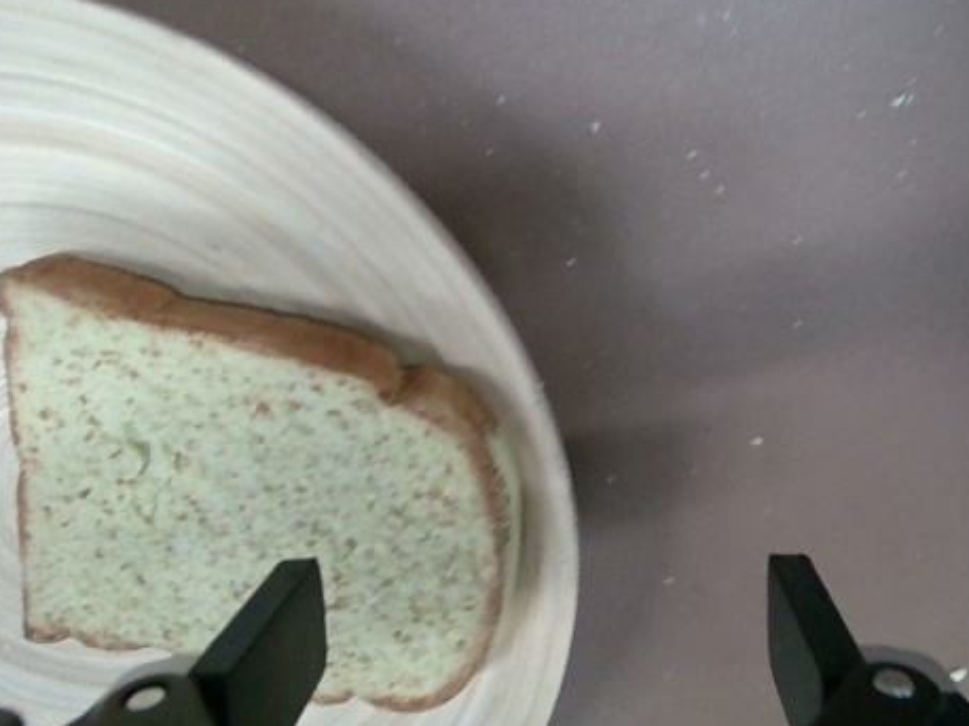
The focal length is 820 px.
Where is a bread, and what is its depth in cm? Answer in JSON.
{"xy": [202, 443], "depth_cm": 21.0}
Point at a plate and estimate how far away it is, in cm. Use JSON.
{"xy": [83, 128], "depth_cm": 19.6}
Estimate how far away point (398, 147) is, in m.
0.23
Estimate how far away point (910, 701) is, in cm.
10.2
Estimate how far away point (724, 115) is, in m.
0.22
